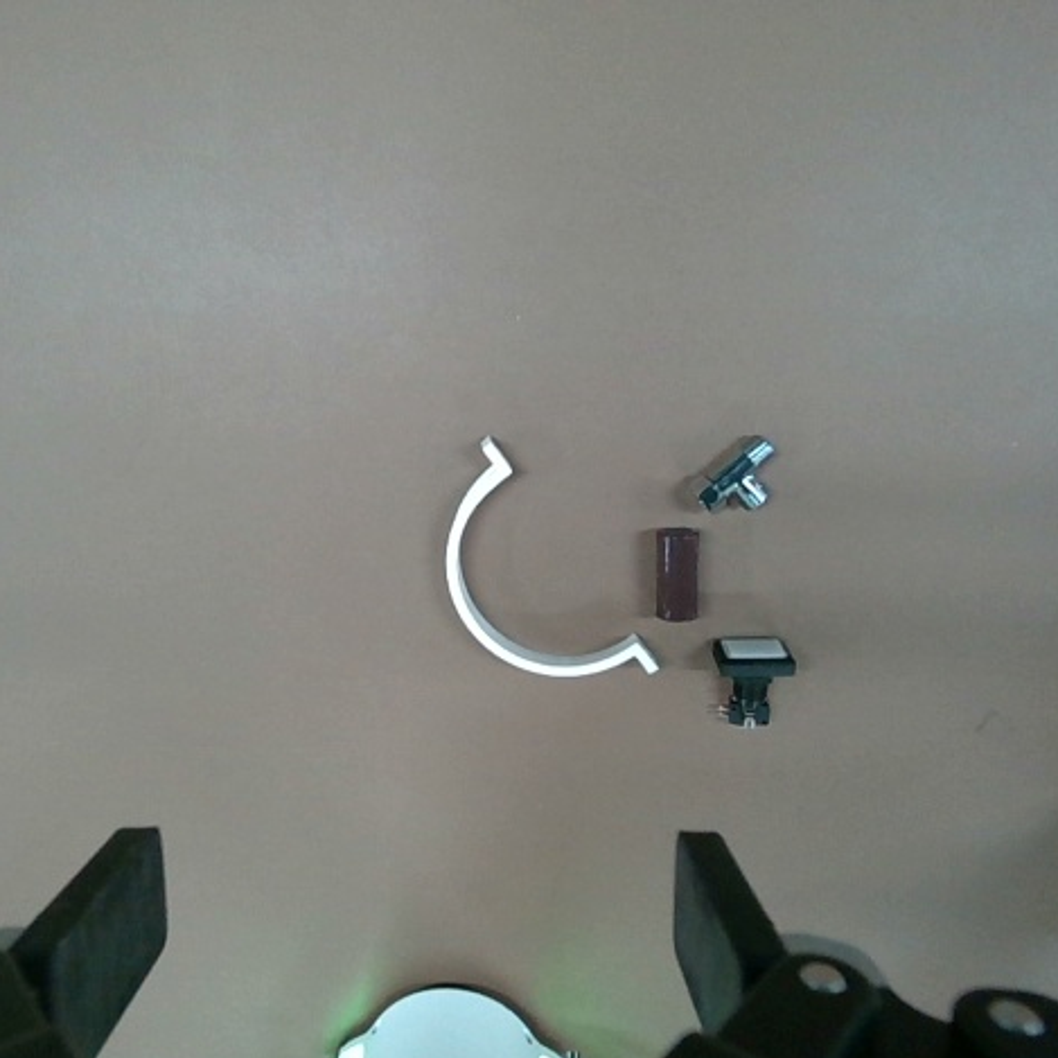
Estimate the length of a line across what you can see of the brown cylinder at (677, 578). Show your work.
Real size ≈ 6.4 cm
Edges: (677, 529), (677, 621)
Apparent size = 621 - 529 = 92 px
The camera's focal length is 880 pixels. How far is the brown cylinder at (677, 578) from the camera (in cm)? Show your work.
Depth = focal length · real size / apparent size = 880 · 6.4 / 92 = 61.2 cm
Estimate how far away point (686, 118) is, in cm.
55.3
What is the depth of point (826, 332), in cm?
57.5
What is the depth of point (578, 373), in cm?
59.3
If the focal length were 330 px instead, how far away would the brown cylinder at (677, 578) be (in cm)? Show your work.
Depth = focal length · real size / apparent size = 330 · 6.4 / 92 = 23.0 cm
